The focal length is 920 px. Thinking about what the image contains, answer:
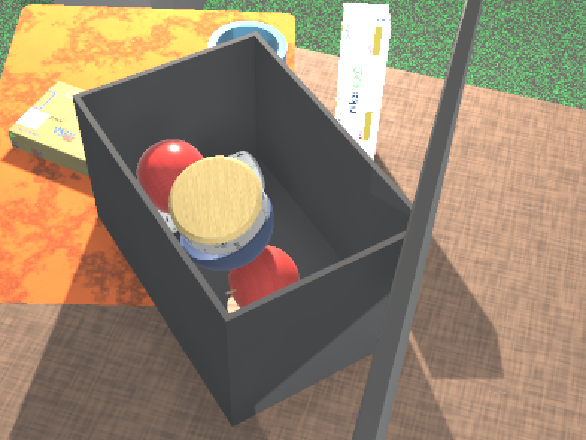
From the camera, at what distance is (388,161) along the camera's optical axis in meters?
1.078

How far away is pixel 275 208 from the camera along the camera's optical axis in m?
1.022

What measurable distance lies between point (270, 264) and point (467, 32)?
420mm

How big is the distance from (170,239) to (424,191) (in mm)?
404

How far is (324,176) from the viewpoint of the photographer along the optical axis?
0.934 metres

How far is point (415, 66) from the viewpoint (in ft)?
8.320

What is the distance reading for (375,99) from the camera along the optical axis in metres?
0.996

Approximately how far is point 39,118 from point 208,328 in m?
0.421

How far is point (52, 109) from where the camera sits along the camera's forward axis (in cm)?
108.4

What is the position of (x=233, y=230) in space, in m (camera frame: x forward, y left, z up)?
(0.809, 0.052, -0.009)

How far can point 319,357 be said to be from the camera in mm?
847

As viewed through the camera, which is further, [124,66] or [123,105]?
[124,66]

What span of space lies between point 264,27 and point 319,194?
29.4 centimetres

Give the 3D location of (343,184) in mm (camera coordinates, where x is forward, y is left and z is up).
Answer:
(901, -49, 35)

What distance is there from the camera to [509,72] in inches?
99.61

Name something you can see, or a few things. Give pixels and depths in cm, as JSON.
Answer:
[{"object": "can", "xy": [218, 205], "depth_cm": 82.0}, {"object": "box", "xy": [363, 70], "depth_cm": 96.7}]
